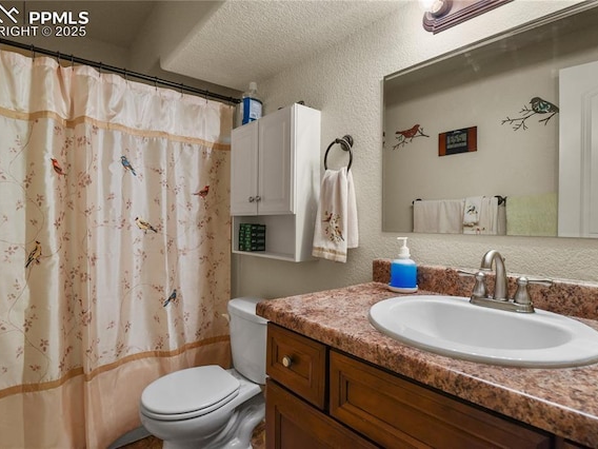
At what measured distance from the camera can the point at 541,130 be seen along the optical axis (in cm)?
93

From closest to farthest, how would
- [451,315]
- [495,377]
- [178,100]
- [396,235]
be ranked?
[495,377] → [451,315] → [396,235] → [178,100]

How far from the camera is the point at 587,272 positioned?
2.87 feet

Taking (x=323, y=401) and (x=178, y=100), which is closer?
(x=323, y=401)

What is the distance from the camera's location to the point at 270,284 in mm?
1874

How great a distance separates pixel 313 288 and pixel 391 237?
50 centimetres

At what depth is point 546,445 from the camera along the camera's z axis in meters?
0.46

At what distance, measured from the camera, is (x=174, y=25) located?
1659 millimetres

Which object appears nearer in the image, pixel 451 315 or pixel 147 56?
pixel 451 315

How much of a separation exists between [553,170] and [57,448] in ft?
7.35

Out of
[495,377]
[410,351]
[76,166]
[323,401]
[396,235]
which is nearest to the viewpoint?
[495,377]

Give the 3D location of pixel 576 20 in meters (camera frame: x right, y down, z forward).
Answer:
(0.74, -0.55, 0.90)

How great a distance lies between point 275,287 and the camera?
1835mm

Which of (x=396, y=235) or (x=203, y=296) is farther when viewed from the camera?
(x=203, y=296)

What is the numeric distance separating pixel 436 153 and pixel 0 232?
1803 mm

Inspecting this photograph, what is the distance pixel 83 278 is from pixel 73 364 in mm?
431

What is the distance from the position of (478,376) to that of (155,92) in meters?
1.92

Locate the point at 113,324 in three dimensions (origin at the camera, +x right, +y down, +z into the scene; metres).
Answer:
(-0.94, 0.50, 1.66)

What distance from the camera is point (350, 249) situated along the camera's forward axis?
4.66 feet

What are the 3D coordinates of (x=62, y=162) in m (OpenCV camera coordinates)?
(-1.13, -0.29, 1.56)

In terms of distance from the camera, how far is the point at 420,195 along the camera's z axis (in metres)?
1.21

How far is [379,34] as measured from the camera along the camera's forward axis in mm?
1338

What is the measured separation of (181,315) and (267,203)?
86cm
